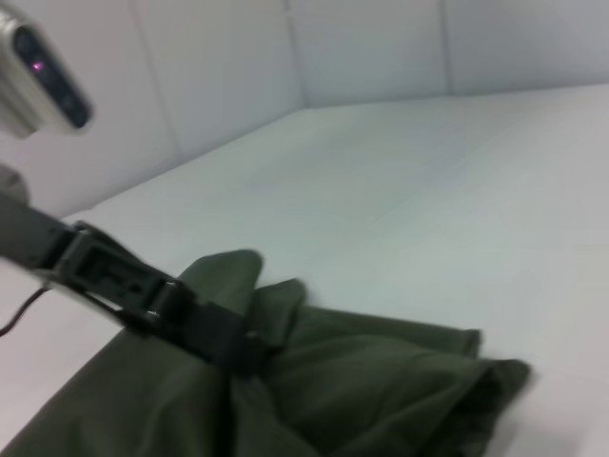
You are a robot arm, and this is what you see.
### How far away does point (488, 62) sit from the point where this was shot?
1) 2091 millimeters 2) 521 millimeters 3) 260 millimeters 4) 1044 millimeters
4) 1044 millimeters

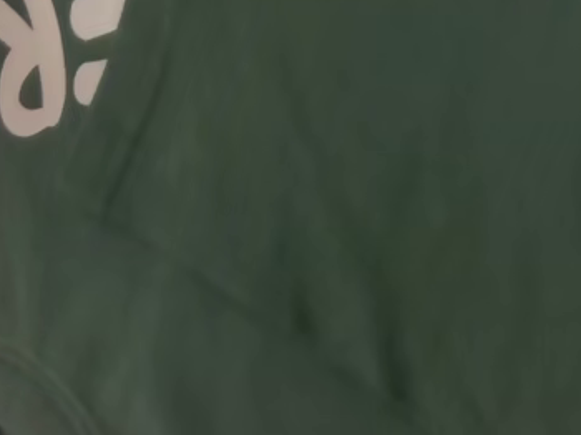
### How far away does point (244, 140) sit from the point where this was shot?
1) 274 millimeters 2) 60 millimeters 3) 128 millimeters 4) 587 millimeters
1) 274 millimeters

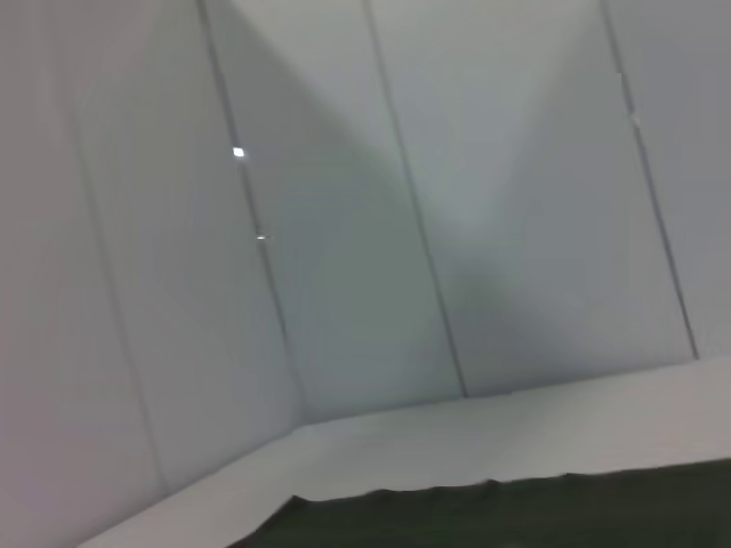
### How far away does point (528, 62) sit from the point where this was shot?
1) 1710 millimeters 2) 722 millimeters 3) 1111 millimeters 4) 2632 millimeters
3) 1111 millimeters

